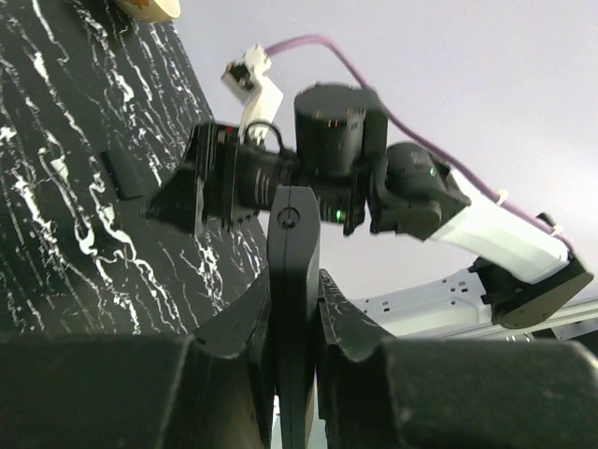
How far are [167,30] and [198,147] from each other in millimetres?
486

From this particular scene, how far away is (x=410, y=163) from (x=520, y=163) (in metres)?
0.529

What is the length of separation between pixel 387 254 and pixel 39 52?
686 mm

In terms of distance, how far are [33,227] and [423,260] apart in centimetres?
71.2

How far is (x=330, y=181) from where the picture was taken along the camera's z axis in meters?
0.306

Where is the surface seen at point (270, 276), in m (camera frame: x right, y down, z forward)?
(-0.007, 0.012, 0.087)

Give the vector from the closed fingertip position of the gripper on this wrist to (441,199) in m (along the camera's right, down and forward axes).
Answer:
(0.121, -0.043, 0.158)

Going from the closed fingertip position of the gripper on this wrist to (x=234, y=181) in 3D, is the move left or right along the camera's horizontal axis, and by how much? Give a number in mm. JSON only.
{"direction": "left", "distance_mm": 56}

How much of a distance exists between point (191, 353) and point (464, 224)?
13.58 inches

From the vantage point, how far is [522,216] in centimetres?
38.3

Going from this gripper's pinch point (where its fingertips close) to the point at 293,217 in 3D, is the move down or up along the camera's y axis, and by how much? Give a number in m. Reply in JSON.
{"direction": "up", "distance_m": 0.022}

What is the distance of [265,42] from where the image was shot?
2.416 ft

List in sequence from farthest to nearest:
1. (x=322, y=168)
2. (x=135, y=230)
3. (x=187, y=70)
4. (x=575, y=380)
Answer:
(x=187, y=70) → (x=135, y=230) → (x=322, y=168) → (x=575, y=380)

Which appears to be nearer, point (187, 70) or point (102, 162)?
point (102, 162)

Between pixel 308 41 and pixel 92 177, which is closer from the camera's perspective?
pixel 92 177

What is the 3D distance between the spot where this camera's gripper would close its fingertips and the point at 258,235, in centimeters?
60.0

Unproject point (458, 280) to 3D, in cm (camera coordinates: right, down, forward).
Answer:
(20.9, 6.9, 48.1)

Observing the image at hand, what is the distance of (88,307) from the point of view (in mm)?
316

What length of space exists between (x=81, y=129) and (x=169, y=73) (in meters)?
0.279

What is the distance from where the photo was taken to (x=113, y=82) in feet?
1.494

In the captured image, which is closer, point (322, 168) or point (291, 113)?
point (322, 168)

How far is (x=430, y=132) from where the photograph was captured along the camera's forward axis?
73.2 cm

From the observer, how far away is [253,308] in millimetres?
99

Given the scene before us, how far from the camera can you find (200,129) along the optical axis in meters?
0.301

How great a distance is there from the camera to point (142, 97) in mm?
508

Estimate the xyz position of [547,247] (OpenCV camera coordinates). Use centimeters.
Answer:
(26.2, 2.1, 38.2)

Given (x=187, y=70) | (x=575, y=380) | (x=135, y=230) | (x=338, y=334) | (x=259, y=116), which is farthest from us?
(x=187, y=70)
